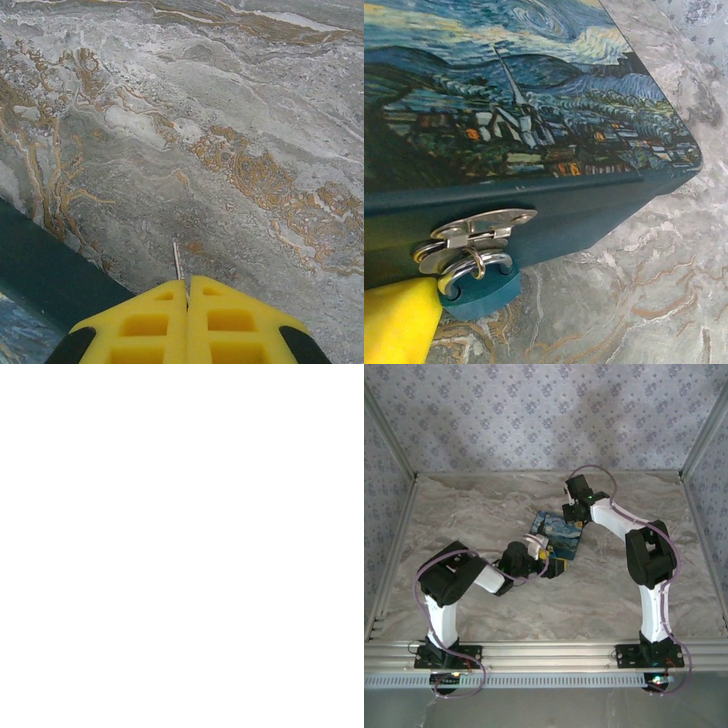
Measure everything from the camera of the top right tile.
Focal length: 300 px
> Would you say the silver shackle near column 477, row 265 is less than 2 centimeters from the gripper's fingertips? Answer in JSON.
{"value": false}
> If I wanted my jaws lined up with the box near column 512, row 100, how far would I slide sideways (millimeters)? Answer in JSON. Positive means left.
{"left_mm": 19}
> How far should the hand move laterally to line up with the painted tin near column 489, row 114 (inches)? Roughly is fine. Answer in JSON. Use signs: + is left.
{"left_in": 1}
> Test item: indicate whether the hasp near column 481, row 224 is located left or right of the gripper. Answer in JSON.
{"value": "left"}
